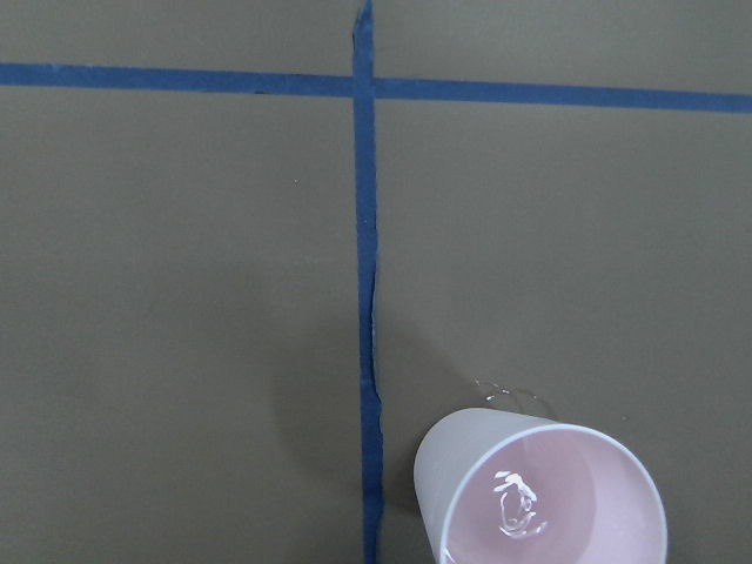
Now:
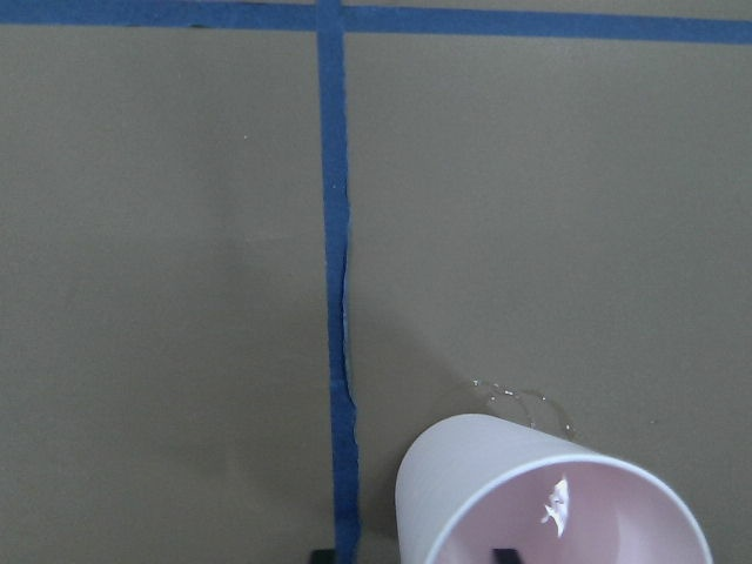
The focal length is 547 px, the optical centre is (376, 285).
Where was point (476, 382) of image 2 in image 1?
[479, 382]
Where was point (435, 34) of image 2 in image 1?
[447, 101]
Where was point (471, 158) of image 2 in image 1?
[475, 199]
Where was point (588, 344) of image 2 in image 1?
[570, 352]
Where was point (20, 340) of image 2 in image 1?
[109, 342]
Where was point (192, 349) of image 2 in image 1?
[249, 352]
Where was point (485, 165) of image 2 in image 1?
[487, 205]
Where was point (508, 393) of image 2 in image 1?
[505, 391]
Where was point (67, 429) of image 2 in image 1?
[145, 417]
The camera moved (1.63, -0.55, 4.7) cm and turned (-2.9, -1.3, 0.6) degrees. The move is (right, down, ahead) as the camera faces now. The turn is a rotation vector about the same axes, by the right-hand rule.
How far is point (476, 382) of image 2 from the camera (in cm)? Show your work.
Match in image 1: (479, 382)
Lens distortion: small
Without the rotation = (479, 382) rotated by (2.9, 1.3, -0.6) degrees = (492, 353)
Disparity in y = 353 - 382 = -29 px
Pixels from centre = 353 - 285 = 68 px
Depth = (focal length * move down - pixels from centre * move ahead) / disparity = (547 * (-0.55) - 68 * 4.7) / (-29) = (-300.85 - 319.6) / (-29) = -620.45 / (-29) = 21.4 cm
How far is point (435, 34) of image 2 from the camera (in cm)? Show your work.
Match in image 1: (447, 101)
Lens distortion: small
Without the rotation = (447, 101) rotated by (2.9, 1.3, -0.6) degrees = (459, 68)
Disparity in y = 68 - 34 = 34 px
Pixels from centre = 68 - 285 = -217 px
Depth = (focal length * move down - pixels from centre * move ahead) / disparity = (547 * (-0.55) - (-217) * 4.7) / 34 = (-300.85 - (-1019.9)) / 34 = 719.05 / 34 = 21.1 cm
